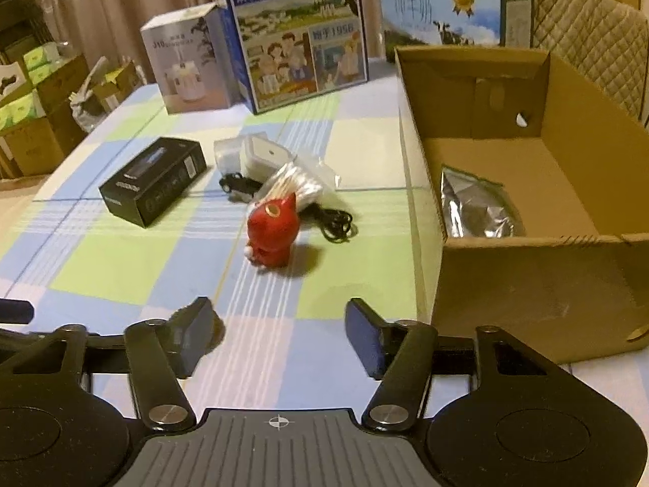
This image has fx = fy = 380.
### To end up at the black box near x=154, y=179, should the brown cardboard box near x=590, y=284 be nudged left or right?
left

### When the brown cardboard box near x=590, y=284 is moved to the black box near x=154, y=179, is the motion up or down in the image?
up

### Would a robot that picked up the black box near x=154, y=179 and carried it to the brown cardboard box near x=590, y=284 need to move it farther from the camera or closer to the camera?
closer

